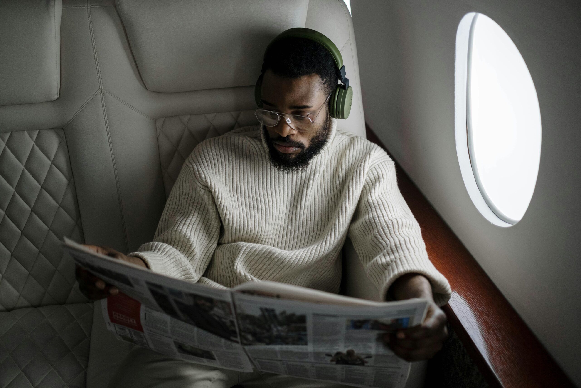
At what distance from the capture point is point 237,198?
1319 mm

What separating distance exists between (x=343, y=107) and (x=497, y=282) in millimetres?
686

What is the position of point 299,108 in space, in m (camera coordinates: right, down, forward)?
(0.02, -0.24, 1.21)

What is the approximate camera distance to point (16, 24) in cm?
122

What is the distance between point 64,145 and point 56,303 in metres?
0.56

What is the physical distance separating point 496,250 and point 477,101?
1.45 ft

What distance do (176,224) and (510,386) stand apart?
0.96 meters

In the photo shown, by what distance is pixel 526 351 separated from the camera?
1.05 meters

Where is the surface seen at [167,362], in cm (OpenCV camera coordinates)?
(-34, 46, 116)

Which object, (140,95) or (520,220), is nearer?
(520,220)

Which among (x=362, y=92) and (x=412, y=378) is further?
(x=362, y=92)

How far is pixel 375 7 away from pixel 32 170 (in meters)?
1.40

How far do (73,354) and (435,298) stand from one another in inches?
43.2

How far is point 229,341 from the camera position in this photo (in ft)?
3.00

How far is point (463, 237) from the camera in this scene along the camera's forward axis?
1410mm

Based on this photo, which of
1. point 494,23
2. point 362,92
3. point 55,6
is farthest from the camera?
point 362,92

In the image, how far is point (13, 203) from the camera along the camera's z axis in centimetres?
140

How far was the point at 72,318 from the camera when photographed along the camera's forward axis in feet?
4.70

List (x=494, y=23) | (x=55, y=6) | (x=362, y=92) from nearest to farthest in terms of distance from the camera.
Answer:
(x=494, y=23) < (x=55, y=6) < (x=362, y=92)

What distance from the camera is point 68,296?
148 centimetres

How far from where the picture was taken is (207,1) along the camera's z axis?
1.27 meters

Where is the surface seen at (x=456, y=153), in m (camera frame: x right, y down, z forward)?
(0.53, -0.13, 1.34)

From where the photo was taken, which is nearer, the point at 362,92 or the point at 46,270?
the point at 46,270
